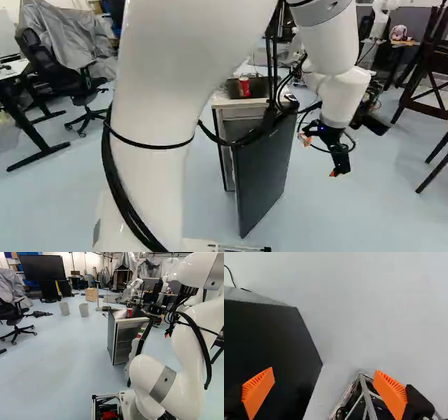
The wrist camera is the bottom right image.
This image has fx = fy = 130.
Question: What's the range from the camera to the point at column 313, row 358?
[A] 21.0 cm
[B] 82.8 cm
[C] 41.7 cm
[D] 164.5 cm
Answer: [B]

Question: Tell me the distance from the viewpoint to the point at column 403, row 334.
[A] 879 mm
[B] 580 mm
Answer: [A]

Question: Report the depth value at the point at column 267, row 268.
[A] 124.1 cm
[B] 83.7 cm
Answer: [B]

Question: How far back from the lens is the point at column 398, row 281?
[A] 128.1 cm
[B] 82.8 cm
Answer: [B]

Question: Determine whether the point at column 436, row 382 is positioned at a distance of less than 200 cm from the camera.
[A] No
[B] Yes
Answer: [B]

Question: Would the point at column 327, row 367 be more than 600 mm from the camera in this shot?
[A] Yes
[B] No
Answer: [A]

